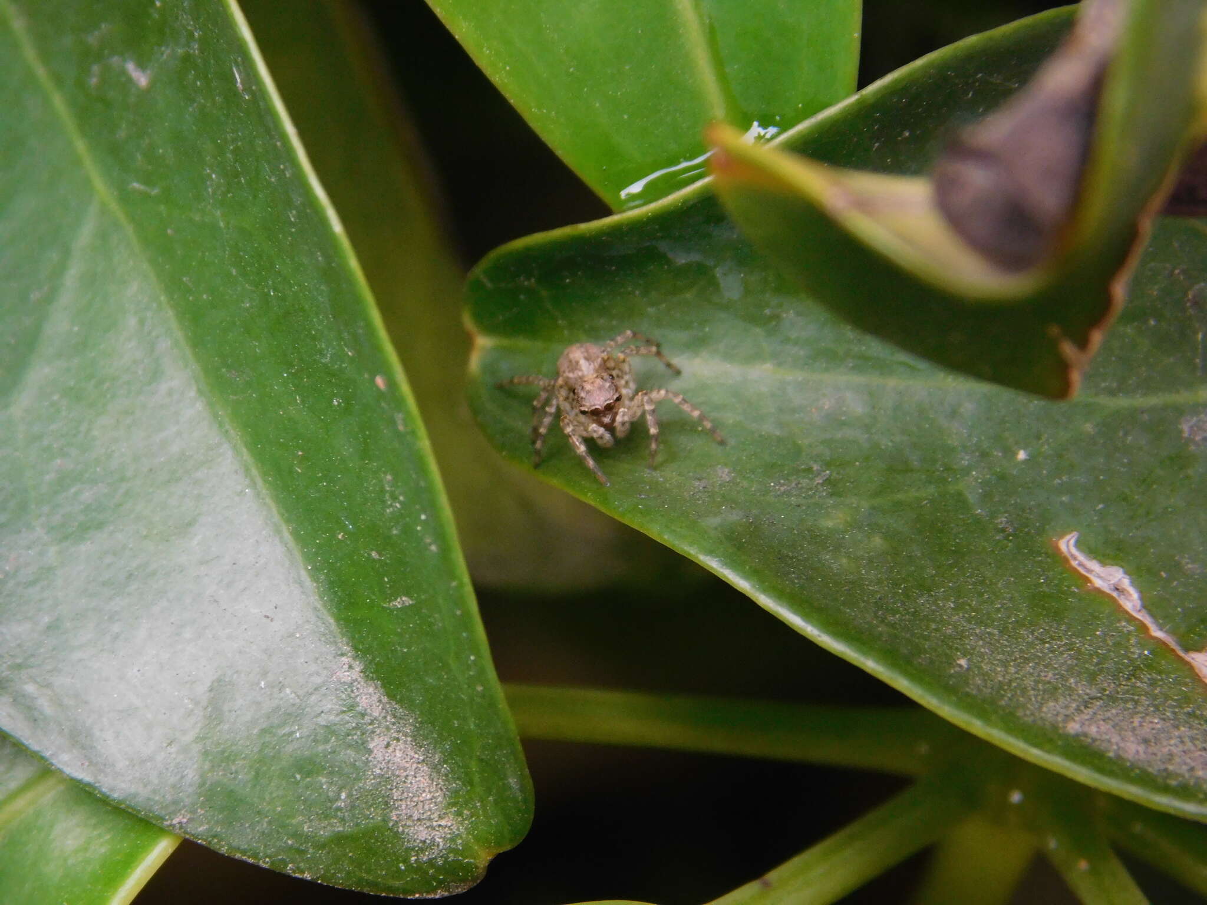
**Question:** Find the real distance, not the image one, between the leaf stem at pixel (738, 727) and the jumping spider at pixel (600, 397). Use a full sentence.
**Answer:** The leaf stem at pixel (738, 727) and the jumping spider at pixel (600, 397) sit about 2.5 cm from each other.

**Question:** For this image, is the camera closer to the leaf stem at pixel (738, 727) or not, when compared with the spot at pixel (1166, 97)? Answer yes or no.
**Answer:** No.

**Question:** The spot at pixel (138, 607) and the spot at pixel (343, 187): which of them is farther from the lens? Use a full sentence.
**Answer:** Comparing the spot at pixel (343, 187) and the spot at pixel (138, 607), the more distant object is the spot at pixel (343, 187).

